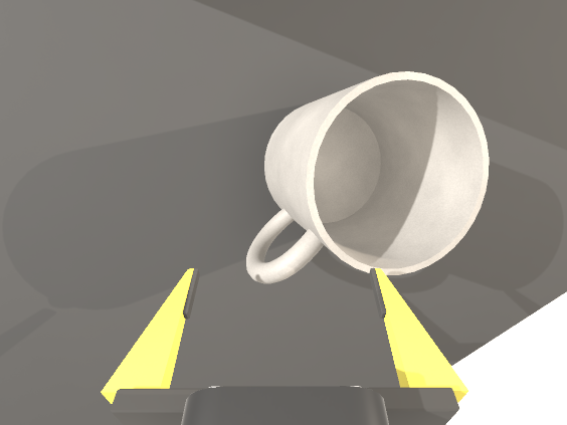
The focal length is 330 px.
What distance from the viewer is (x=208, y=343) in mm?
229

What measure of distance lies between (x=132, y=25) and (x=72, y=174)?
8.9 centimetres

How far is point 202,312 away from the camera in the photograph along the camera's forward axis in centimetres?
22.4

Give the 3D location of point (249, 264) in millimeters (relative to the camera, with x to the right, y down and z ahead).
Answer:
(-17, 26, 168)

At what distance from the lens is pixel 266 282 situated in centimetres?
15.5

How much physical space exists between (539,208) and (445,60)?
147mm

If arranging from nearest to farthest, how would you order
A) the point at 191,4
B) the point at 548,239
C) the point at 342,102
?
1. the point at 342,102
2. the point at 191,4
3. the point at 548,239

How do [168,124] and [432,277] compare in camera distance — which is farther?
[432,277]

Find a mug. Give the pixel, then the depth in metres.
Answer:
(375,177), 0.229 metres

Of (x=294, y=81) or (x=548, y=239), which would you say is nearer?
(x=294, y=81)

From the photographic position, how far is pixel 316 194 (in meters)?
0.222

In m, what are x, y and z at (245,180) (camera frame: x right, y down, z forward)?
(-0.024, -0.020, 0.213)

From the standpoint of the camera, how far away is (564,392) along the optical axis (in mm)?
1282

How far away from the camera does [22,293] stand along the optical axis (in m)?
0.196

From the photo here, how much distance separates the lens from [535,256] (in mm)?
282

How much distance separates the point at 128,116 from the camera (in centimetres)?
19.0

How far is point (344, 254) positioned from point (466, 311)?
19.9 cm

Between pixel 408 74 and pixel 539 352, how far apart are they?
1497mm
